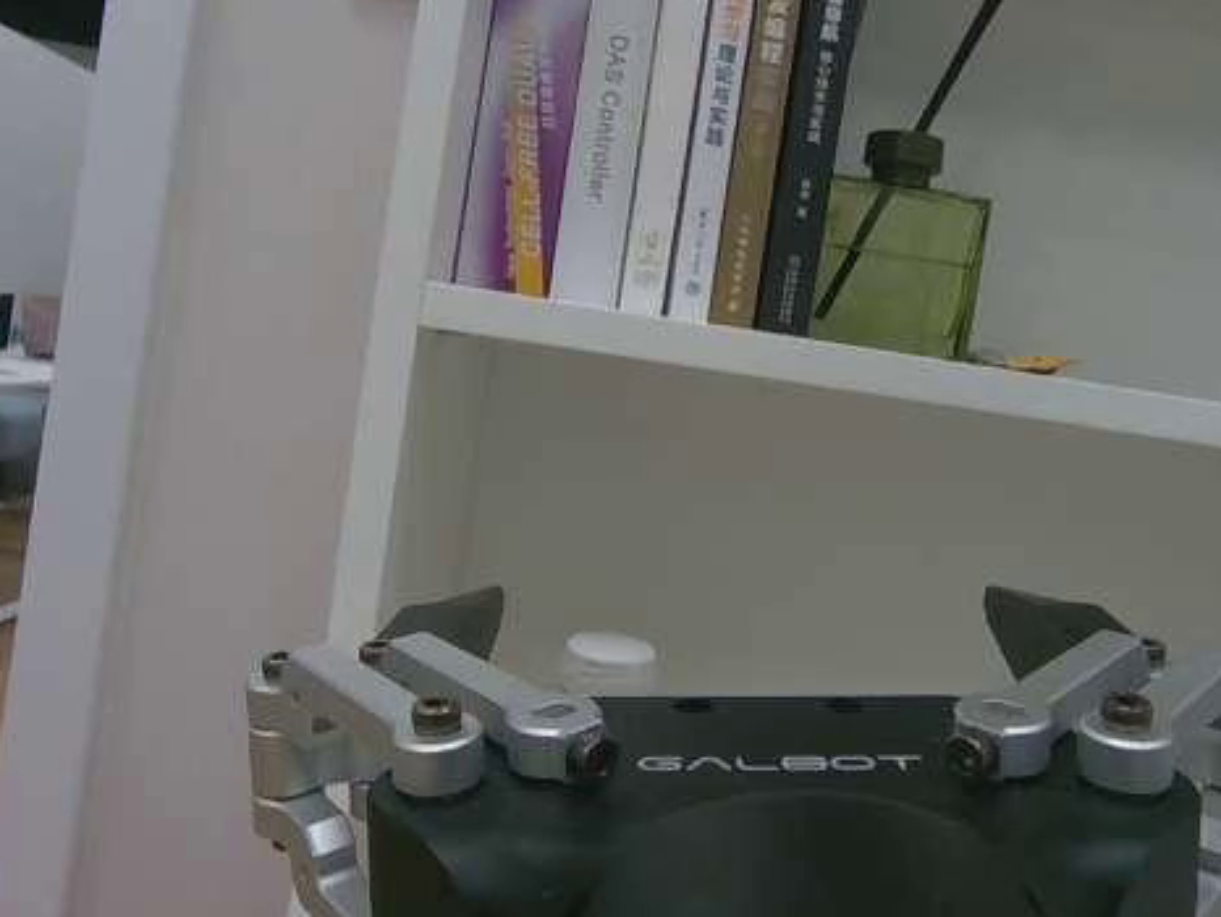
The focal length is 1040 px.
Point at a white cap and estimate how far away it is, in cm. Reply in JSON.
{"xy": [603, 664], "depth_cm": 43.0}
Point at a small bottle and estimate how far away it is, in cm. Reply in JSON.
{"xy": [902, 239], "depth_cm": 52.6}
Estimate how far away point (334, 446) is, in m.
0.644
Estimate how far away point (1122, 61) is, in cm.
65.9
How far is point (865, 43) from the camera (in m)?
0.648
